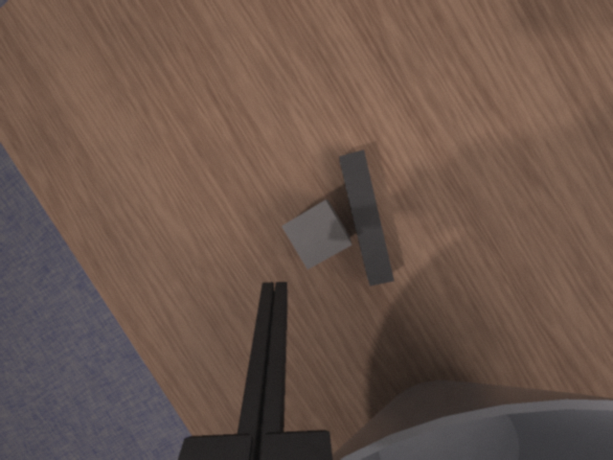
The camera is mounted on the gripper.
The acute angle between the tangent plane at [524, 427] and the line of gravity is 33°.
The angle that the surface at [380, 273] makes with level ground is 0°.
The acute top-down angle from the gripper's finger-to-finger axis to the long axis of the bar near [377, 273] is 77°.
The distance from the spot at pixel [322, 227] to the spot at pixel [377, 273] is 1.8 in.
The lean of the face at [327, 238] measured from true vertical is 90°.
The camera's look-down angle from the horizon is 81°.
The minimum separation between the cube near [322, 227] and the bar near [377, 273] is 0.2 in.
